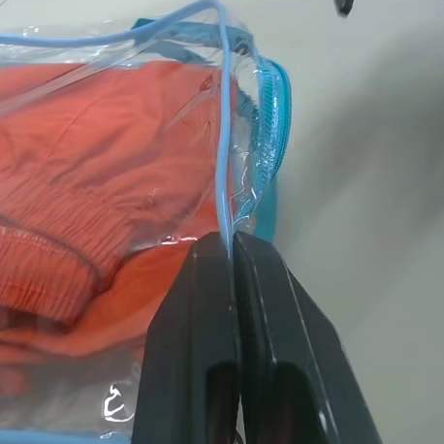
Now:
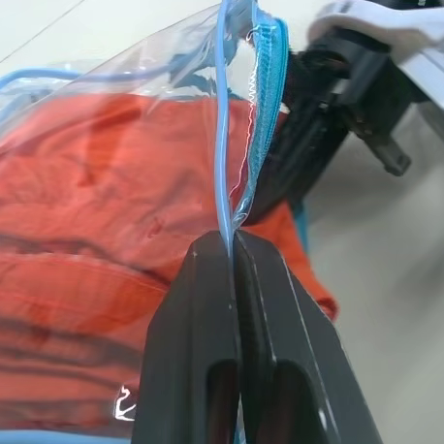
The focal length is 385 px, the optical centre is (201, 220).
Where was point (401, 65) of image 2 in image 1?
moved
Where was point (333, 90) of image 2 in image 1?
moved
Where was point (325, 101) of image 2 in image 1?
moved
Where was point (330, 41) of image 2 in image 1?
moved
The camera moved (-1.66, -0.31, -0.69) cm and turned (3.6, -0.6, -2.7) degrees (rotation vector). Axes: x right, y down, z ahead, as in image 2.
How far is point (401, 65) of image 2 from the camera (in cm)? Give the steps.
Same point in image 1: it moved, so can't triangulate
Depth ≈ 15.8 cm
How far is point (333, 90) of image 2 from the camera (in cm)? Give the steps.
Same point in image 1: it moved, so can't triangulate
Depth ≈ 17.8 cm
